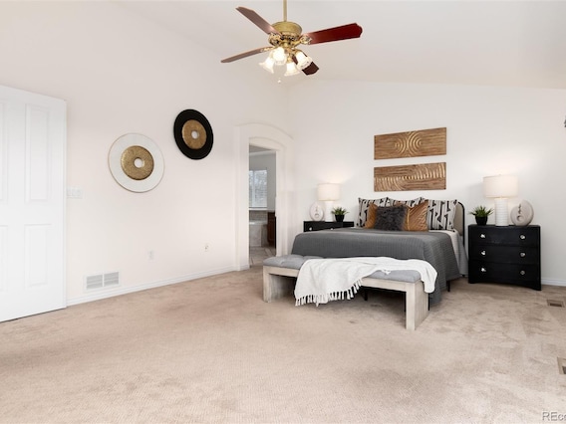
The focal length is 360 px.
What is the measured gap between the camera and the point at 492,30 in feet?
10.2

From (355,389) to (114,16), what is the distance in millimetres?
4329

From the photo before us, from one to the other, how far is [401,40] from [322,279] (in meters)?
2.65

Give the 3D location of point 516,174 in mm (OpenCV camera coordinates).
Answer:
(3009, -481, 4627)

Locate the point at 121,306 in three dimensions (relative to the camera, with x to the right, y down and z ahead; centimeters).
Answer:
(-159, 92, 357)

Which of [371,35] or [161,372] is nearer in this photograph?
[161,372]

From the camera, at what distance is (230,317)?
3152 mm

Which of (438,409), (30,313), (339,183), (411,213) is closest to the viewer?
(438,409)

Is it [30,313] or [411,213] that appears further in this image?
[411,213]

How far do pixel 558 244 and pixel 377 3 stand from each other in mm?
3613

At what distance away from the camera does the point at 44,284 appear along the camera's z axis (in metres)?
3.38

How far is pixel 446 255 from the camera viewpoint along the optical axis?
12.8ft

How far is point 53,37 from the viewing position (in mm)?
3499

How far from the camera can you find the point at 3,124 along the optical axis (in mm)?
3109

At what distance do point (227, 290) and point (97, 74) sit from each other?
2738mm

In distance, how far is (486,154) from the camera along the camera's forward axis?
4841 mm

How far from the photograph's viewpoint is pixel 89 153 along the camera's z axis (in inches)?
149

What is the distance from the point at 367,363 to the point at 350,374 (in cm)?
19

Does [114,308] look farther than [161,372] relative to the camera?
Yes

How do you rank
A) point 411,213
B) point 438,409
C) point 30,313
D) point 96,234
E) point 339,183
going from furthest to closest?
point 339,183
point 411,213
point 96,234
point 30,313
point 438,409

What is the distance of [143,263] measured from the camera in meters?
4.33

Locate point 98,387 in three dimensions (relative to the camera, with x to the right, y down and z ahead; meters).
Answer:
(-0.98, 0.93, 1.93)

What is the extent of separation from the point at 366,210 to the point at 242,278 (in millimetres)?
2103
